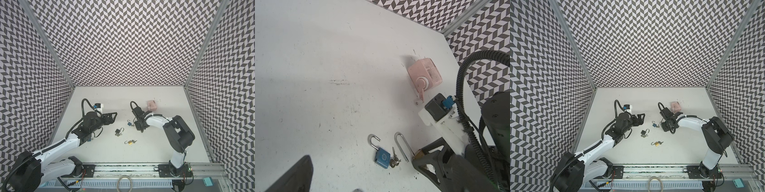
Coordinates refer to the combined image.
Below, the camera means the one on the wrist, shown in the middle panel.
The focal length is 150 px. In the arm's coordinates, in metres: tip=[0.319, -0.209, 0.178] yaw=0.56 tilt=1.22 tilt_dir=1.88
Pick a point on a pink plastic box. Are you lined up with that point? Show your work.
Pink plastic box: at (424, 74)
Spot straight below the gripper: (310, 188)
Error right in the picture ≈ 0.213 m
Error up in the picture ≈ 0.237 m
Picture right, in the arm's axes = (cos(yaw), sin(yaw)) = (cos(0.56), sin(0.56)) = (0.847, 0.531)
Picture up, in the arm's axes = (-sin(yaw), cos(yaw)) = (-0.531, 0.847)
Move = error right × picture right + error up × picture up = 0.213 × (0.847, 0.531) + 0.237 × (-0.531, 0.847) = (0.055, 0.314) m
New position = tip + move = (0.319, -0.209) + (0.055, 0.314) = (0.374, 0.105) m
Distance to move = √(0.055² + 0.314²) = 0.319 m
Lined up (within 0.02 m)? 0.319 ≥ 0.02, so no
